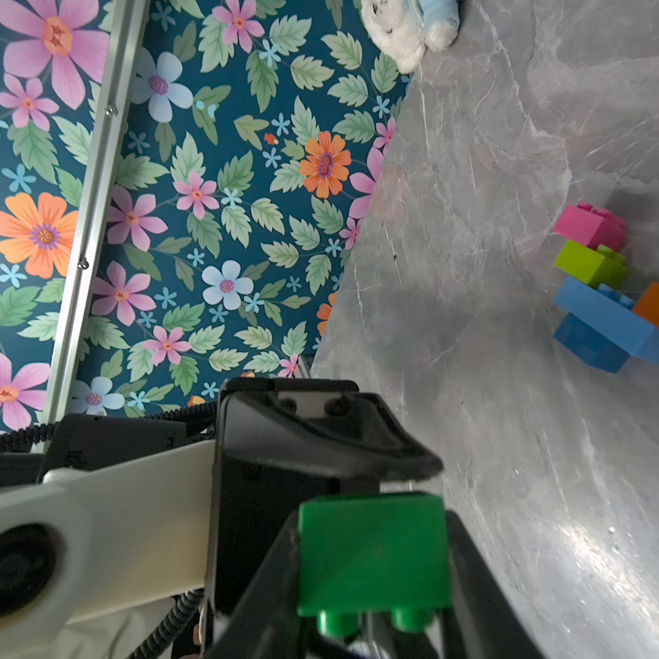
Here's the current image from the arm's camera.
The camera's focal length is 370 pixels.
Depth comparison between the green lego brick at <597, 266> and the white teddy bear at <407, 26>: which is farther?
white teddy bear
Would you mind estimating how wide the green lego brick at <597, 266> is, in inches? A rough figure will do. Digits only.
1
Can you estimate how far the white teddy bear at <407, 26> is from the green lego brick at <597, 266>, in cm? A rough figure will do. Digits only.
47
